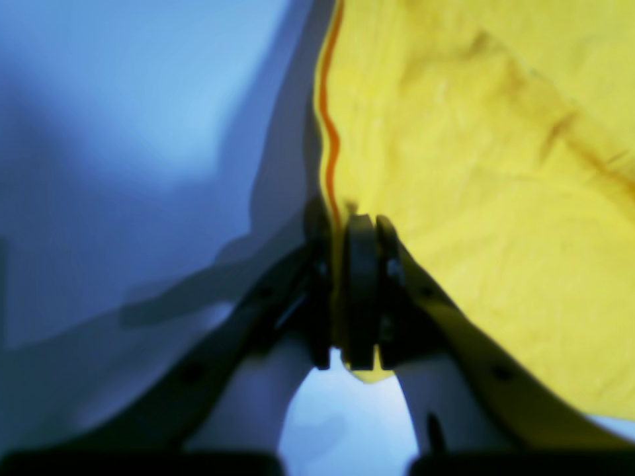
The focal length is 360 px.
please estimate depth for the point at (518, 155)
5.2 in

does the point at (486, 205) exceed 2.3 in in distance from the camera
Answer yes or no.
Yes

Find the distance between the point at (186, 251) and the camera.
4.7 in

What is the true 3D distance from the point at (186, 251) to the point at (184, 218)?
0.4 in

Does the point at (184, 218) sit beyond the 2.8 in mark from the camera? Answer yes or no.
Yes

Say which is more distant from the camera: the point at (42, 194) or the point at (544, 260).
The point at (544, 260)

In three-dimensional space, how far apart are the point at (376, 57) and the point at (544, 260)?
4.0 in

